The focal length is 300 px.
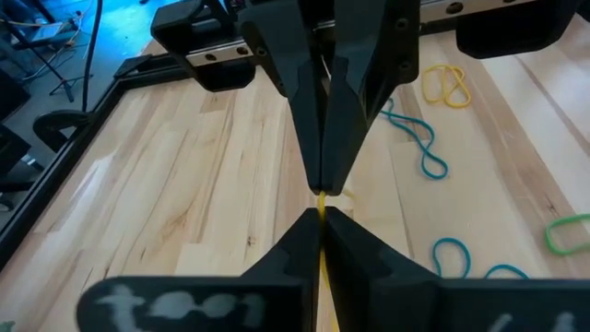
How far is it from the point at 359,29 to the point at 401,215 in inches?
7.94

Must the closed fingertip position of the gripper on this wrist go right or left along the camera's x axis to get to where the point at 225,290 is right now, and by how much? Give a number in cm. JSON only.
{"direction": "left", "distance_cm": 1.8}

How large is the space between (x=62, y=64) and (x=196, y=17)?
377.1cm

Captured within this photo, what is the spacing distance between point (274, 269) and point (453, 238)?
233mm

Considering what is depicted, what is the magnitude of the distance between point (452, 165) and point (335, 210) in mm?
239

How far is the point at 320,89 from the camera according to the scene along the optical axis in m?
0.123

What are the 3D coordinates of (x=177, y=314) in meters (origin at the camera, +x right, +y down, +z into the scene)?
(-0.014, 0.017, 0.036)

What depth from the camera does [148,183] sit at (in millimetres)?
380

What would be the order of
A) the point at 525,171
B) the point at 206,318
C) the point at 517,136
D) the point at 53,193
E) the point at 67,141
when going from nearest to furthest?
the point at 206,318
the point at 525,171
the point at 517,136
the point at 53,193
the point at 67,141

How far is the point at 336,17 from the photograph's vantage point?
11.3cm

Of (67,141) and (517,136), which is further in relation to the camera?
(67,141)

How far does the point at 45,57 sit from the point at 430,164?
162.01 inches

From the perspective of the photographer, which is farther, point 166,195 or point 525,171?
point 166,195

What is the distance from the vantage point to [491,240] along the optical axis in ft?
0.791

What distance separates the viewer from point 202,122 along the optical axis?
439mm

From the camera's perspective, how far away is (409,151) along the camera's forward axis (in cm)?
31.8

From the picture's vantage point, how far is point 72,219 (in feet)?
1.212

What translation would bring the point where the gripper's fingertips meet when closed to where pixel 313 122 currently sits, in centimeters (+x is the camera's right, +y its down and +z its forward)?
(-0.4, -3.7, 0.3)

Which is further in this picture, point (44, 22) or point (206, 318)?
point (44, 22)

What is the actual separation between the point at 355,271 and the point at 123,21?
4221 millimetres

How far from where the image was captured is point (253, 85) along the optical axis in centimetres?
47.1

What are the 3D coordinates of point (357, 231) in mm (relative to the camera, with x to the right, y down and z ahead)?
(17, 17, 84)

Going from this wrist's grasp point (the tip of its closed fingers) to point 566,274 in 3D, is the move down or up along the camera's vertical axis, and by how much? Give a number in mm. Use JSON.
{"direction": "down", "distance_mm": 57}

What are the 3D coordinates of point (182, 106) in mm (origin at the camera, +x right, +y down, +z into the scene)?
(-183, -100, 479)

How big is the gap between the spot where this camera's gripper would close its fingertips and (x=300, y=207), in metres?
0.196

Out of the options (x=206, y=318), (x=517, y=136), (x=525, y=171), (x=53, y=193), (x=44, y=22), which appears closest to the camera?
(x=206, y=318)

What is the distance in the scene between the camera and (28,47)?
9.776ft
